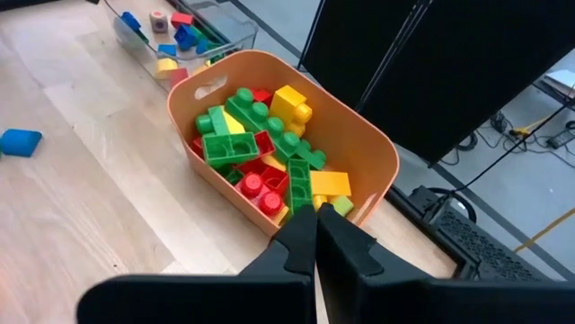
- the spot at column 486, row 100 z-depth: 1.285 m.
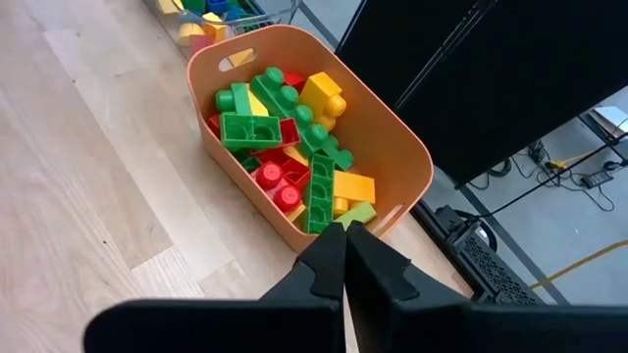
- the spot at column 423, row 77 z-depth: 1.421 m.
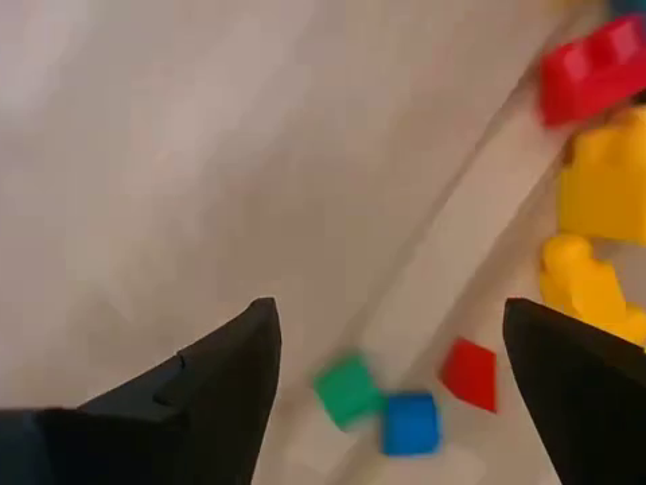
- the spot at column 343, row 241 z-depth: 0.237 m.
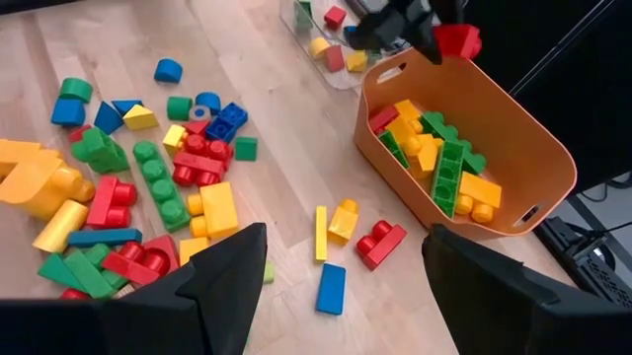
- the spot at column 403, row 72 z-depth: 0.480 m.
